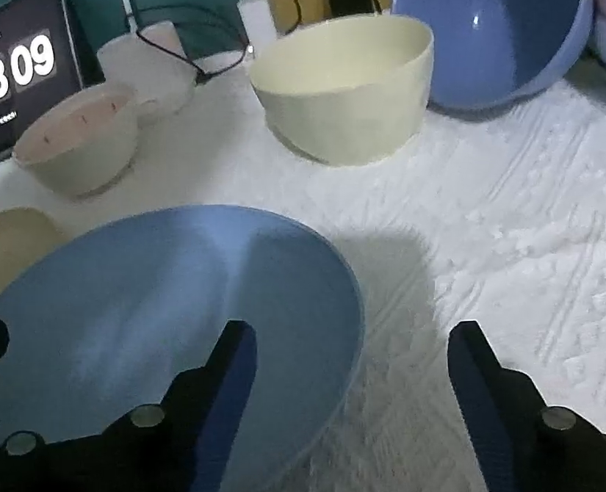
Q: i need the depth for the cream bowl @ column 348, row 91
Tell me briefly.
A: Depth: 8.8 inches.
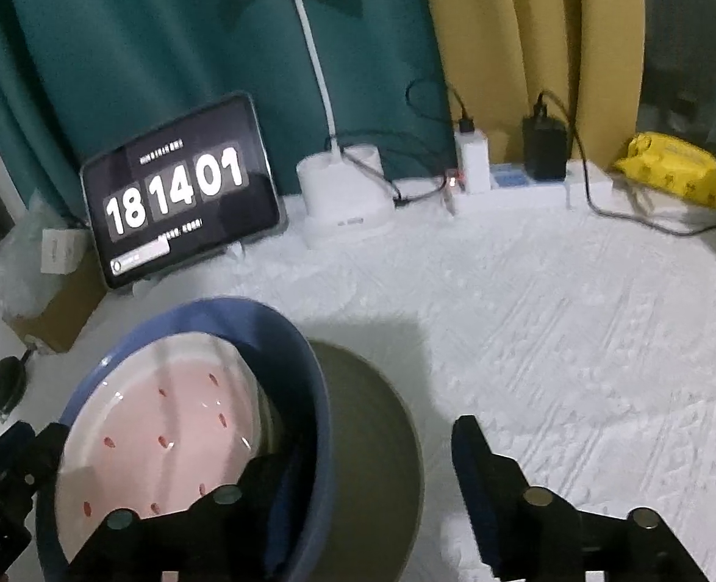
Q: i need the depth for the white tablecloth @ column 601, row 354
Tell me briefly.
A: Depth: 8.5 inches.
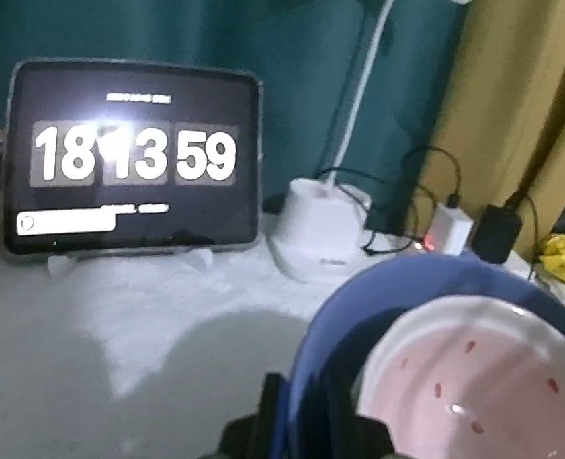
Q: i need the depth for the blue bowl @ column 320, row 346
Tell me briefly.
A: Depth: 5.2 inches.
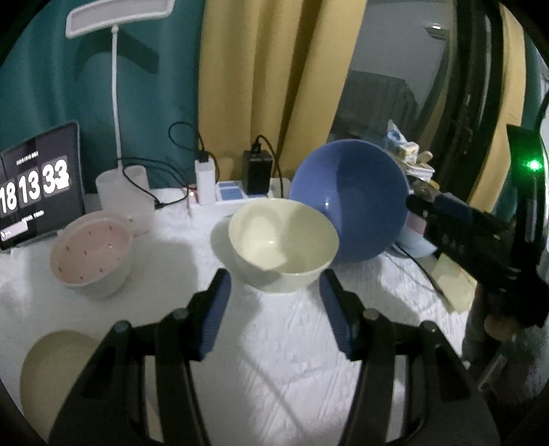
Q: i need the depth for the white tablecloth @ column 275, row 343
Tell me briefly.
A: Depth: 7.2 inches.
